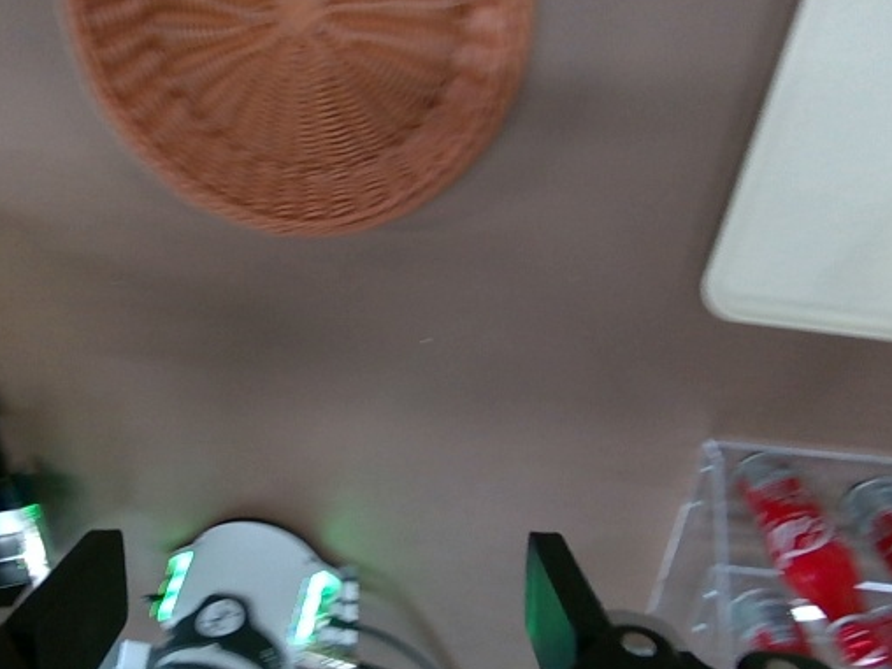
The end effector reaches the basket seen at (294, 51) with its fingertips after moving 4.7 centimetres left, 18.6 centimetres up and 34.1 centimetres forward.
